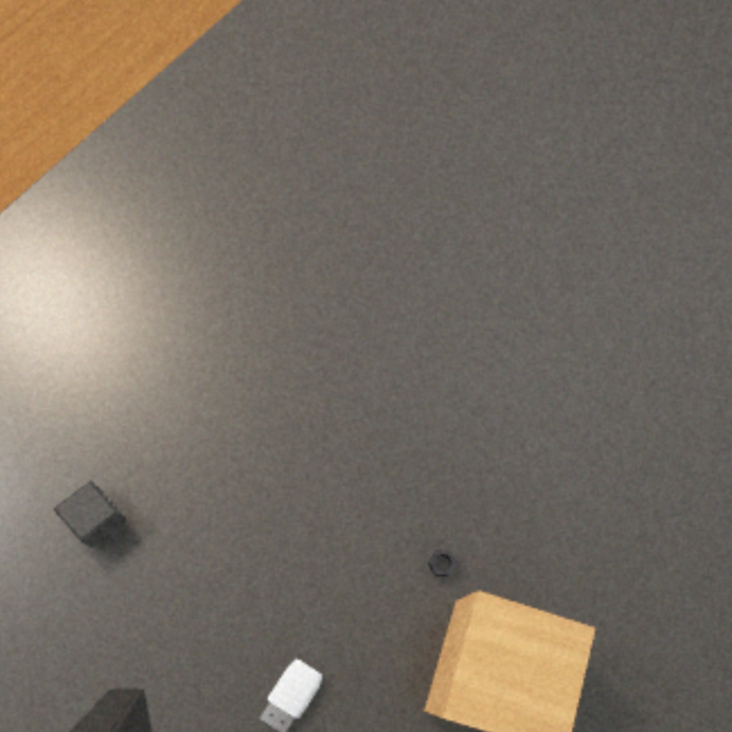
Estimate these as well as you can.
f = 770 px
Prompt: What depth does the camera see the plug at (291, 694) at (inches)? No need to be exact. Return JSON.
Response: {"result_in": 14}

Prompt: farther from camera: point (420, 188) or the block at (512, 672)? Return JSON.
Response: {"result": "point (420, 188)"}

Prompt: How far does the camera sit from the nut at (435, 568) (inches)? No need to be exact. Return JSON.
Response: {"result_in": 15}

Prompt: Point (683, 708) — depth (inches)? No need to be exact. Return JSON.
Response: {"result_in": 15}

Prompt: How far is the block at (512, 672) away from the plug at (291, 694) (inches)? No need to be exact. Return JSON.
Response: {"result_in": 4}

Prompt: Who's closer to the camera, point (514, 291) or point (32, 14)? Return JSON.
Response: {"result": "point (514, 291)"}

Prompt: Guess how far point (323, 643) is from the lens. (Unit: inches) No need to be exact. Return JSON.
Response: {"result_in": 15}

